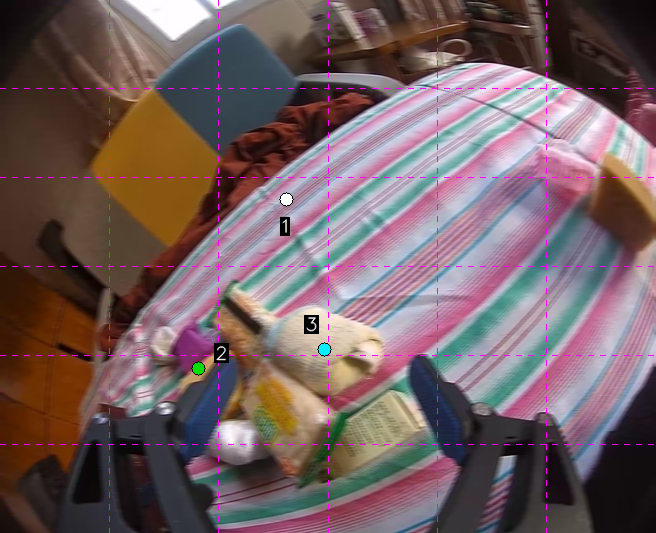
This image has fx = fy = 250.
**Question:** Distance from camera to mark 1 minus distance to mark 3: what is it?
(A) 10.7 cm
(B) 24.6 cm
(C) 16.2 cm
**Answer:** C

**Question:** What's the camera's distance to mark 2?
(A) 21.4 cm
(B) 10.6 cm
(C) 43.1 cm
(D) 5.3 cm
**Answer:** A

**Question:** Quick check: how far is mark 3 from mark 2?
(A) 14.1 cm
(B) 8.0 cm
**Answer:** A

